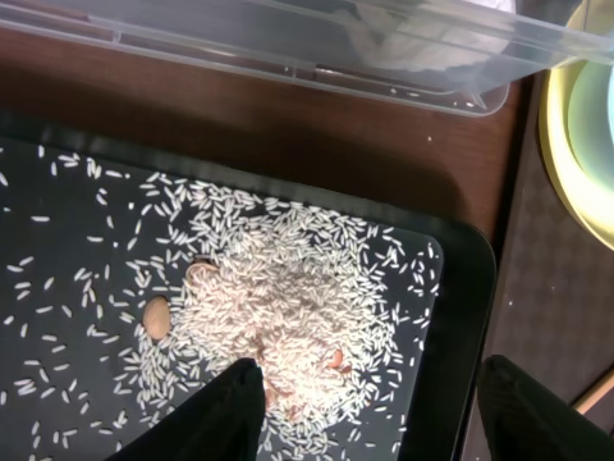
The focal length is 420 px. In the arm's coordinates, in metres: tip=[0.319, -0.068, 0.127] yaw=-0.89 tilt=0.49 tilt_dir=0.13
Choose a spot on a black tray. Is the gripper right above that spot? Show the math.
Black tray: at (441, 395)
Where the gripper would land: (299, 283)
Gap right in the picture ≈ 0.079 m
Gap up in the picture ≈ -0.065 m
Picture right, in the arm's axes = (cos(yaw), sin(yaw)) = (cos(-0.89), sin(-0.89)) = (0.629, -0.777)
Picture up, in the arm's axes = (-sin(yaw), cos(yaw)) = (0.777, 0.629)
Move = gap right × picture right + gap up × picture up = 0.079 × (0.629, -0.777) + (-0.065) × (0.777, 0.629) = (-0.001, -0.102) m
New position = tip + move = (0.319, -0.068) + (-0.001, -0.102) = (0.318, -0.170) m
Distance to move = √((-0.001)² + (-0.102)²) = 0.102 m
Lined up (within 0.02 m)? 0.102 ≥ 0.02, so no
